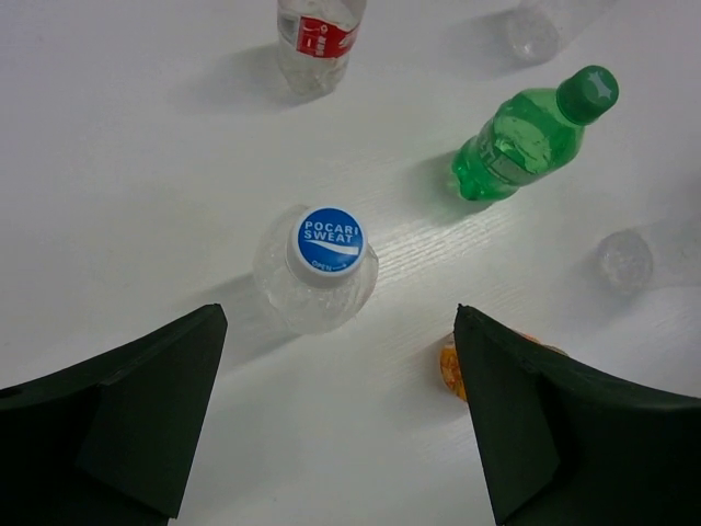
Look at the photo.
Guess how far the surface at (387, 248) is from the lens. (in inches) 15.0 inches.
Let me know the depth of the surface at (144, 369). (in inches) 3.7 inches.
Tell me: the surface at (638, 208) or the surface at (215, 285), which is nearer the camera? The surface at (215, 285).
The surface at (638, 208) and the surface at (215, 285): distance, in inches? 16.6 inches.
